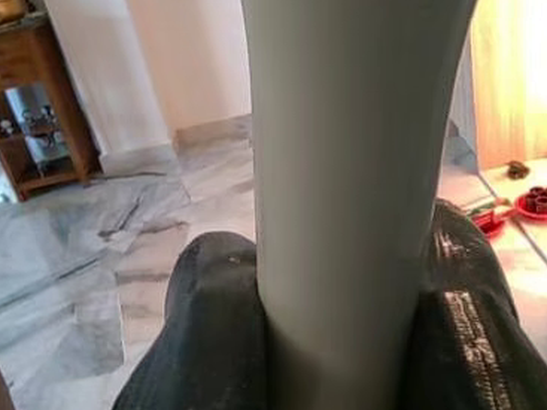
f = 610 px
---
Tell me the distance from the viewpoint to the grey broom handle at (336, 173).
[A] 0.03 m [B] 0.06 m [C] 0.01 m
[B]
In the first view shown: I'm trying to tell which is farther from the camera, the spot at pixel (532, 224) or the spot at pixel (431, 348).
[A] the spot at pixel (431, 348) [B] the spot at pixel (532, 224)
[B]
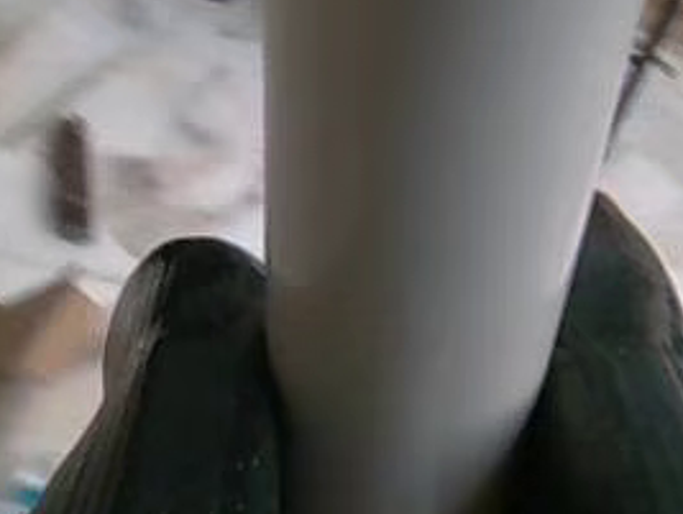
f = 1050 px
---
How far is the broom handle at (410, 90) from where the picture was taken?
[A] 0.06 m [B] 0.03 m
[A]
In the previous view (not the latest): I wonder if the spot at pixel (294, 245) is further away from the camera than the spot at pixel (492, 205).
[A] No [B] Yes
[A]
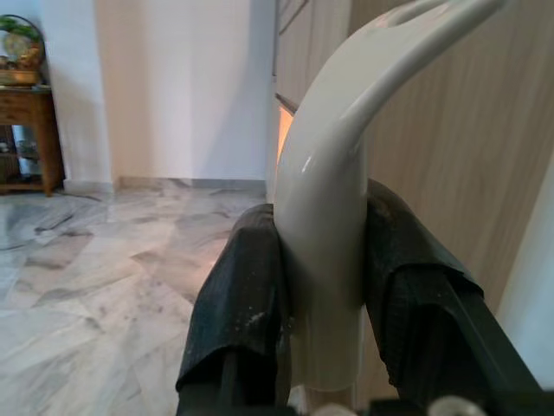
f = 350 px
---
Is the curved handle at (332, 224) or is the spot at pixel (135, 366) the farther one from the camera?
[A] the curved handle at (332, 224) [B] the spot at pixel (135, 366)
[B]
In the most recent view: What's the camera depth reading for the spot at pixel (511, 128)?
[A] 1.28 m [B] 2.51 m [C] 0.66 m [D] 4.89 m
[C]
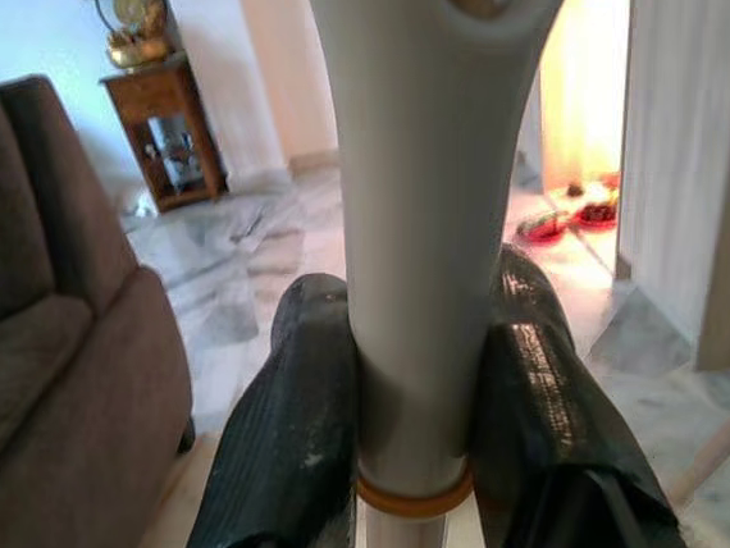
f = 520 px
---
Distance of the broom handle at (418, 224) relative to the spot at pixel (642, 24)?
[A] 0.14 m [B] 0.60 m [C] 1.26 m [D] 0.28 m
[C]
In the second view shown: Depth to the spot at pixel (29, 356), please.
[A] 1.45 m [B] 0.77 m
[B]
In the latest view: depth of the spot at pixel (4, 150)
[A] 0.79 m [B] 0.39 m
[A]
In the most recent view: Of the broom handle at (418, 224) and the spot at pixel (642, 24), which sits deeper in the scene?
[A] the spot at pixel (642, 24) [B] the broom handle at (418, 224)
[A]
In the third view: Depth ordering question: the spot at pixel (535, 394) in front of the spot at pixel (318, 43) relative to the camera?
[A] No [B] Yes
[B]
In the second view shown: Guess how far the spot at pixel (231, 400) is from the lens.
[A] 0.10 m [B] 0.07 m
[B]
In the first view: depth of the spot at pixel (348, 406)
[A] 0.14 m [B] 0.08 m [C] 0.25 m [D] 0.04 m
[B]
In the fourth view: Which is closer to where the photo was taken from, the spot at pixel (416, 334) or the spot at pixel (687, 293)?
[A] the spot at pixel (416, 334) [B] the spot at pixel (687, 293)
[A]
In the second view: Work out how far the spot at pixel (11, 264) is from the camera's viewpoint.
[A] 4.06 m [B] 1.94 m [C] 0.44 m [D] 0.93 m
[D]
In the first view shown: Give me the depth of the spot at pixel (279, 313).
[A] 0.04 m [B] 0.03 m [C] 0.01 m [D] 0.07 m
[D]
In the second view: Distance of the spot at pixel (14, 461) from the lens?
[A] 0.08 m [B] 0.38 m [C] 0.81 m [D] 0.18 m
[C]
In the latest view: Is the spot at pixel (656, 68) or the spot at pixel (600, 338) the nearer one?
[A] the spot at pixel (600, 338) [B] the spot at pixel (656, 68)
[B]
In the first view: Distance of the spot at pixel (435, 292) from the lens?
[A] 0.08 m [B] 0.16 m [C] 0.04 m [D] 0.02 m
[A]
